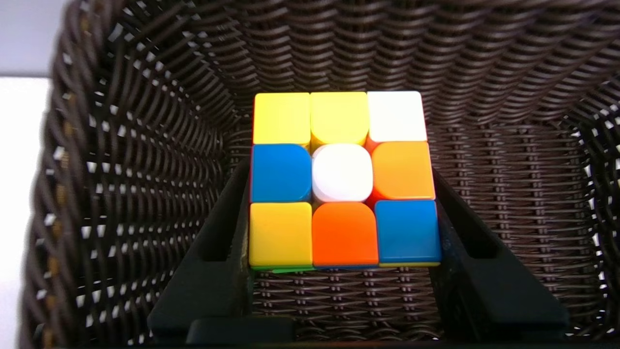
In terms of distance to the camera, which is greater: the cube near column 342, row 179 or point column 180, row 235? Point column 180, row 235 is further away.
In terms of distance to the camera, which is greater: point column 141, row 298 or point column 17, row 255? Point column 17, row 255 is further away.
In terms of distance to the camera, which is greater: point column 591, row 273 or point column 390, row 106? Point column 591, row 273 is further away.
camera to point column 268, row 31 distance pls It's roughly 5.6 inches from the lens.
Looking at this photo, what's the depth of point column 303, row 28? About 5.4 inches from the camera.
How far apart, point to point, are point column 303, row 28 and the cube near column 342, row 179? 3.1 inches or so.
